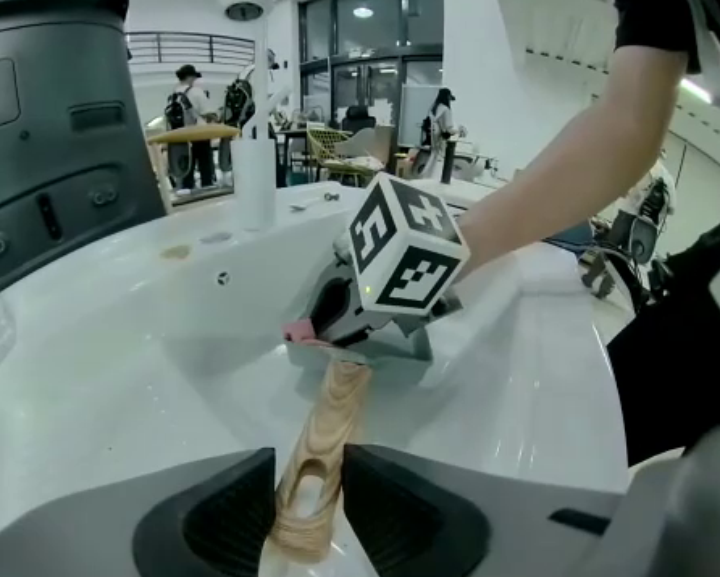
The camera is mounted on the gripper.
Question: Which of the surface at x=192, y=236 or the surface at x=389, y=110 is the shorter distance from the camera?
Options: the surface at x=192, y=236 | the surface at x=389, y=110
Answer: the surface at x=192, y=236

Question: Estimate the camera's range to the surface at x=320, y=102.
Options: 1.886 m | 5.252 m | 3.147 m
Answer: 5.252 m

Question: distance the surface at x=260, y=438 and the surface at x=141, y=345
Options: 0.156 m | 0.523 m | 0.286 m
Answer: 0.156 m

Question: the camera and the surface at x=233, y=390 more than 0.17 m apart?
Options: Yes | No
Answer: Yes

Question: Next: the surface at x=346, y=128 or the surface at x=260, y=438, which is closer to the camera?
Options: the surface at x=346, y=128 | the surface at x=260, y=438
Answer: the surface at x=260, y=438

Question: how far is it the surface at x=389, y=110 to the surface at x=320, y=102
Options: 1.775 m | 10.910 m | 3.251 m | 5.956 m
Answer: 1.775 m

